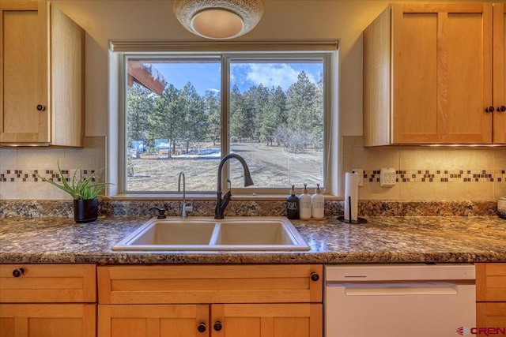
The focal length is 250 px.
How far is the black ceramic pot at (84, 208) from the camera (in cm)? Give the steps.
Edge pixels: (85, 199), (85, 222)
Physical size ≈ 13.9 cm
Size in pixels = 222 - 199 = 23 px
Distance = focal length × physical size / size in pixels = 250 × 13.9 / 23 = 151.1 cm
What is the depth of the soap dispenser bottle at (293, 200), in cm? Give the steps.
Edge pixels: (293, 184), (292, 219)
Physical size ≈ 21.8 cm
Size in pixels = √((293 - 292)² + (219 - 184)²) = 35 px
Distance = focal length × physical size / size in pixels = 250 × 21.8 / 35 = 155.7 cm
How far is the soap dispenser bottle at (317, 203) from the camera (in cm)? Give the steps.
Edge pixels: (318, 184), (317, 219)
Physical size ≈ 22.3 cm
Size in pixels = √((318 - 317)² + (219 - 184)²) = 35 px
Distance = focal length × physical size / size in pixels = 250 × 22.3 / 35 = 159.3 cm
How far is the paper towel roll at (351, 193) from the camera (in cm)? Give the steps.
Edge pixels: (352, 171), (351, 221)
Physical size ≈ 30.2 cm
Size in pixels = √((352 - 351)² + (221 - 171)²) = 50 px
Distance = focal length × physical size / size in pixels = 250 × 30.2 / 50 = 151.0 cm
